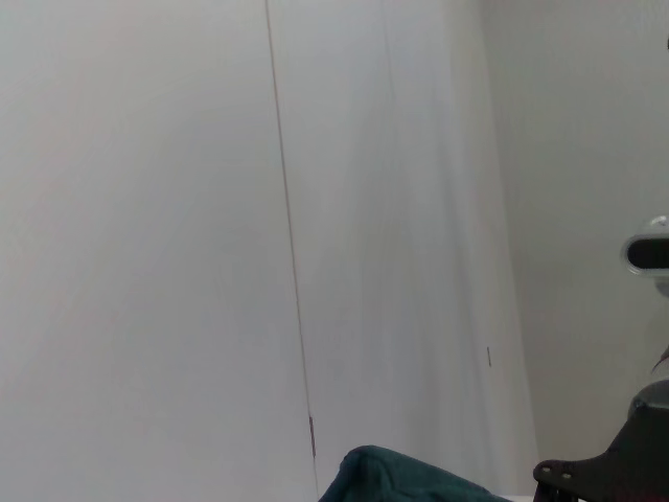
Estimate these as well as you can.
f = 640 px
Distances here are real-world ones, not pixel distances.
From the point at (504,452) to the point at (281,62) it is 1019 millimetres.
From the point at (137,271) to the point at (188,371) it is 101 millimetres.
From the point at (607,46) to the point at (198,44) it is 1329 millimetres.
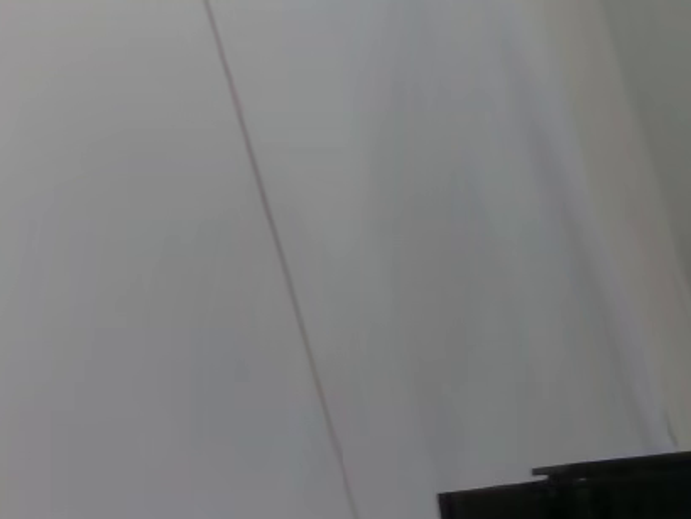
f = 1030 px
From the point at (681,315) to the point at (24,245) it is 1221 millimetres.
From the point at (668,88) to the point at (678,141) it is 86 millimetres.
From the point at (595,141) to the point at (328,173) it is 736 millimetres.
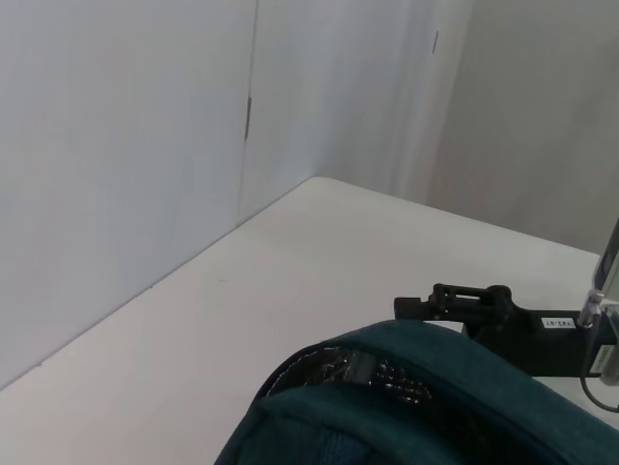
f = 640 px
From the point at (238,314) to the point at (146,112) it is 193 millimetres.
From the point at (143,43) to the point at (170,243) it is 192 millimetres.
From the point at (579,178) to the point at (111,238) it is 1401 millimetres.
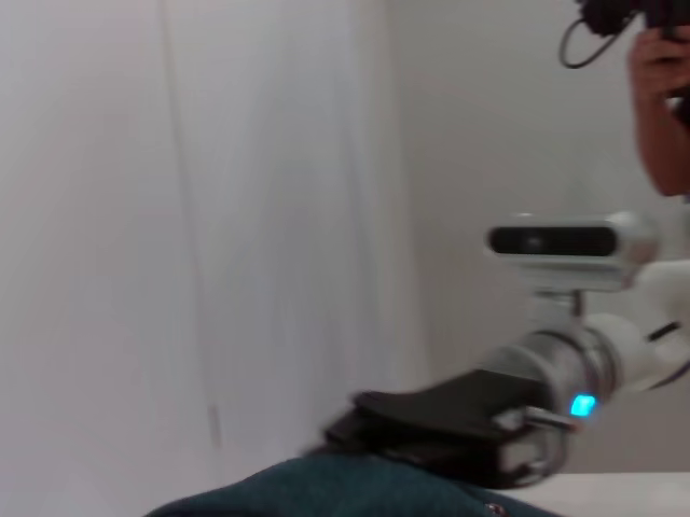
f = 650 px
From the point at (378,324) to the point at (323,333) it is 298 millimetres.
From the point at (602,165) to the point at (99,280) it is 1395 millimetres.
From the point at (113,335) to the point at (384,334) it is 805 millimetres.
